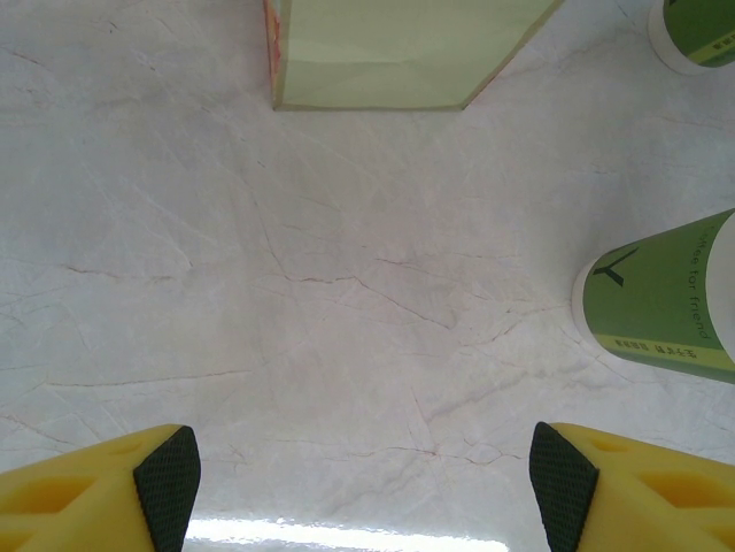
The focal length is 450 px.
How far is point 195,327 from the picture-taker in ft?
0.718

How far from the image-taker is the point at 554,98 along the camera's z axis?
0.279 meters

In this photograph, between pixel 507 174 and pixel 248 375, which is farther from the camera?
pixel 507 174

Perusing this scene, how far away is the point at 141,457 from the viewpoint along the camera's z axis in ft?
0.242

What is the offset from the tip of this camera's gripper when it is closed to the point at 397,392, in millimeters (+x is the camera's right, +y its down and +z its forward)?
(19, 26, 145)

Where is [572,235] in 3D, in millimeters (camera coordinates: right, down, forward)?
(128, -26, 272)

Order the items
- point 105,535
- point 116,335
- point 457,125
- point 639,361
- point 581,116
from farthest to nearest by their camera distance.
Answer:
1. point 581,116
2. point 457,125
3. point 639,361
4. point 116,335
5. point 105,535

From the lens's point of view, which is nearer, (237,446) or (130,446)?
(130,446)

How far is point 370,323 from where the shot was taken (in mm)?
239

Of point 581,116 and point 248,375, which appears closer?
point 248,375

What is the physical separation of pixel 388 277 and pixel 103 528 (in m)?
0.192

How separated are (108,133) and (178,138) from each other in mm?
32

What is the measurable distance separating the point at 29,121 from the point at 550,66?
0.953 feet

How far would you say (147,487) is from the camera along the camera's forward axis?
73 mm

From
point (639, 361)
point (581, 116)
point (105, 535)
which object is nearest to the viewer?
point (105, 535)

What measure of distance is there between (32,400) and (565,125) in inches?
12.69

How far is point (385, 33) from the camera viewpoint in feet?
0.586

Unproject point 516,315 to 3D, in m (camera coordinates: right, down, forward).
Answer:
(0.089, 0.022, 0.259)

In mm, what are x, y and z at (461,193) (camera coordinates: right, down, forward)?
(57, -48, 258)

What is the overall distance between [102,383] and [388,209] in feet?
0.540

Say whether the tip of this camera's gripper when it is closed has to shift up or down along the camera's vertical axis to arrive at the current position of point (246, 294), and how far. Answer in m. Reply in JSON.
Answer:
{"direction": "up", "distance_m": 0.026}

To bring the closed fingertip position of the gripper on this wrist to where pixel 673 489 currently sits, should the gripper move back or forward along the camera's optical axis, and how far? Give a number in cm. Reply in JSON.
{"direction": "back", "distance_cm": 2.4}

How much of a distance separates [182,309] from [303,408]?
0.253 feet

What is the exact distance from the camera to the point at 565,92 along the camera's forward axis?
28.1 centimetres

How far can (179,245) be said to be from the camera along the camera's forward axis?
8.69 inches

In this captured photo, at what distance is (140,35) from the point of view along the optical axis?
0.226m

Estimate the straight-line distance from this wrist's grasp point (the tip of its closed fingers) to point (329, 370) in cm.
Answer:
14.0
